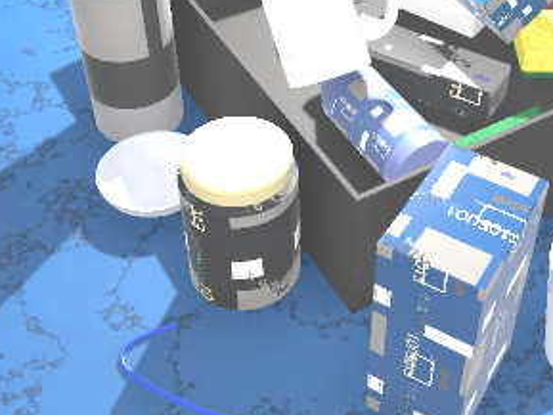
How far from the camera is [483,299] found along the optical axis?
46.8cm

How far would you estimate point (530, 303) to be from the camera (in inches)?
25.98

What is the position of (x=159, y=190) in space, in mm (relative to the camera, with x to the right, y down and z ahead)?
(-94, -15, 747)

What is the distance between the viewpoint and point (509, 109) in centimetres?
80.1

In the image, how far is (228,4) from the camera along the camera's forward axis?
925mm

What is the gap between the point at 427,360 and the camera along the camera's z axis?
53.4cm

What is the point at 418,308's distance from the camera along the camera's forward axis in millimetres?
506

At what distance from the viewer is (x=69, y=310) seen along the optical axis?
26.56 inches

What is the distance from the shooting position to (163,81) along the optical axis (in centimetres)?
75.6

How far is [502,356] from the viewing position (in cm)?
62.4
